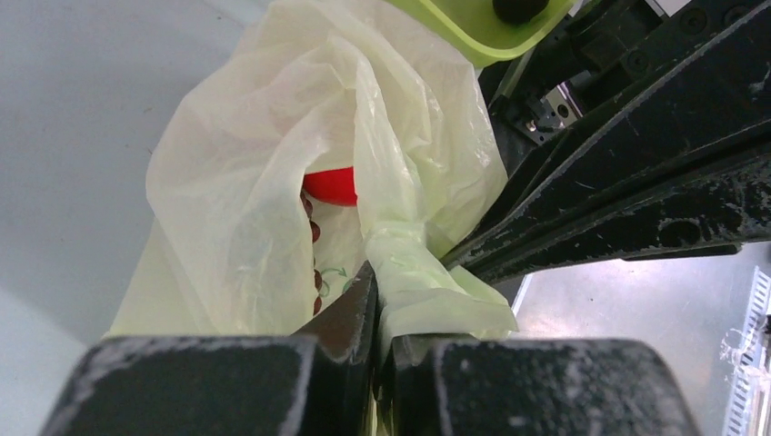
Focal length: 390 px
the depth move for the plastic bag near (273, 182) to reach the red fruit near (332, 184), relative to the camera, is farther
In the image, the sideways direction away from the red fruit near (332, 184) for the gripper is right.
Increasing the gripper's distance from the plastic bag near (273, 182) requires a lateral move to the right.
